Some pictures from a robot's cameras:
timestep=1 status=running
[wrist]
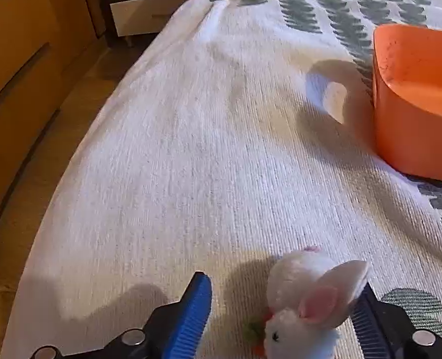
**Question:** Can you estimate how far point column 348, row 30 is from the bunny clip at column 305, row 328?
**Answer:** About 14.1 inches apart.

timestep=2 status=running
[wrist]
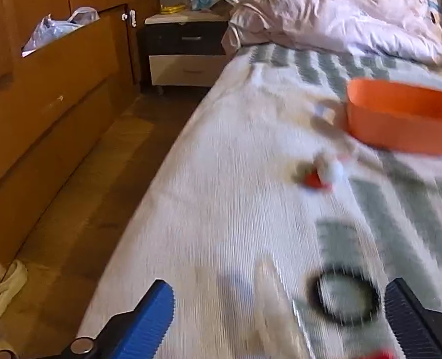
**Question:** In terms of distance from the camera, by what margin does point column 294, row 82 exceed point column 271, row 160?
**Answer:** by 8.0 inches

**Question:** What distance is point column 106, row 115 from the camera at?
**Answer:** Point column 106, row 115 sits about 45.4 inches away.

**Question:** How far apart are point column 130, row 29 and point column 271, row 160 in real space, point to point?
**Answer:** My estimate is 52.4 inches.

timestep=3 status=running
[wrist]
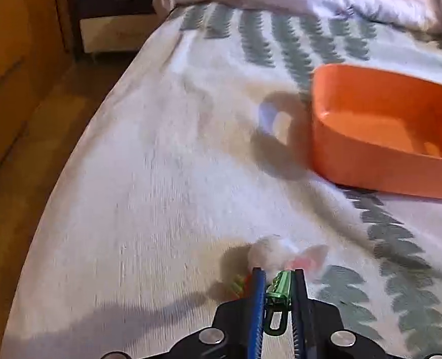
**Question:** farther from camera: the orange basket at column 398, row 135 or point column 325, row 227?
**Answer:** That's the orange basket at column 398, row 135.

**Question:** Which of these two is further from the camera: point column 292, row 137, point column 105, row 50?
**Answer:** Point column 105, row 50 sits farther back.

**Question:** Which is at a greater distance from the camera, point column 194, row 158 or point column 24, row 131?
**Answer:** Point column 24, row 131 is the more distant one.

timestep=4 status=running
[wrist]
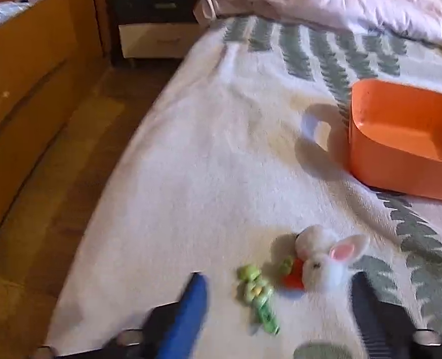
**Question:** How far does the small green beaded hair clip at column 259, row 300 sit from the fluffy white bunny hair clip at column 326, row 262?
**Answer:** The distance is about 2.1 inches.

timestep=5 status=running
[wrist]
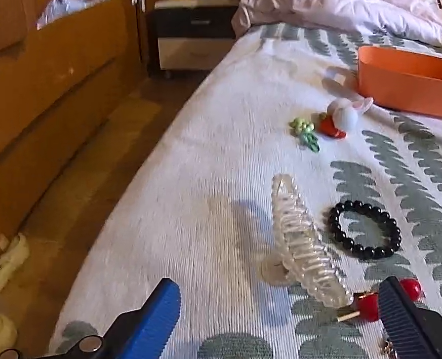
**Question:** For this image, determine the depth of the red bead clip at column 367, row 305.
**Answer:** The red bead clip at column 367, row 305 sits about 6.8 inches away.

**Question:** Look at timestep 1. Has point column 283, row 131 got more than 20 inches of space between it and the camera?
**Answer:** Nope

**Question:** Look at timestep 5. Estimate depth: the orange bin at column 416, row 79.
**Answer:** Depth: 14.3 inches.

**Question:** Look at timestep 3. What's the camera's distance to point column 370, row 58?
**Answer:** The camera is 18.6 inches from point column 370, row 58.

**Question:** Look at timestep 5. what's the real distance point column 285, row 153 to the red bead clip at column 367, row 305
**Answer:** The distance is about 7.2 inches.

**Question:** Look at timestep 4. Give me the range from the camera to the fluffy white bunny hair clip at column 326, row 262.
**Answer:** Estimated at 7.9 inches.

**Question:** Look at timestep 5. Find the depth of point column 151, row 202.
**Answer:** Estimated at 11.5 inches.

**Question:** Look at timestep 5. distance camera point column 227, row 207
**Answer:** About 10.4 inches.

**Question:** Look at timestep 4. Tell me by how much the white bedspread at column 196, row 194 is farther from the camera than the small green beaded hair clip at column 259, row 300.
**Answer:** About 3.6 inches further away.

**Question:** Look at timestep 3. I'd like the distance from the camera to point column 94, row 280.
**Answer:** Estimated at 8.4 inches.

